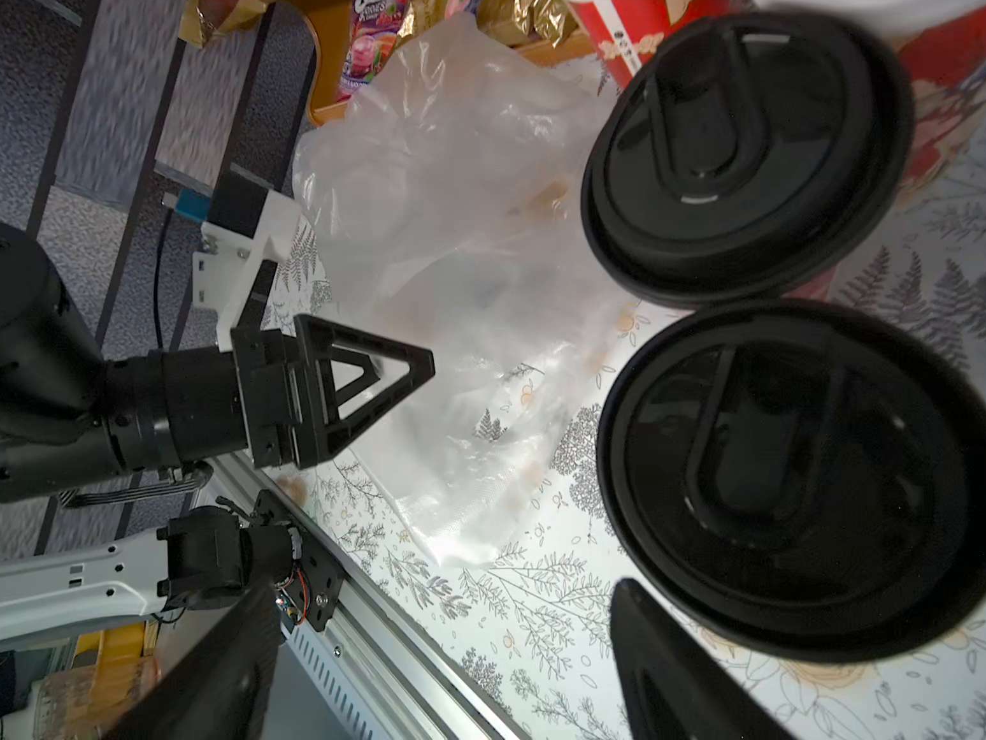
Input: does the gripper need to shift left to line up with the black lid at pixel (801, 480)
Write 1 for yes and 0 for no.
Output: 0
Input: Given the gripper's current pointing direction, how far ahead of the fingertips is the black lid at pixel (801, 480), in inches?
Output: roughly 0.8 inches
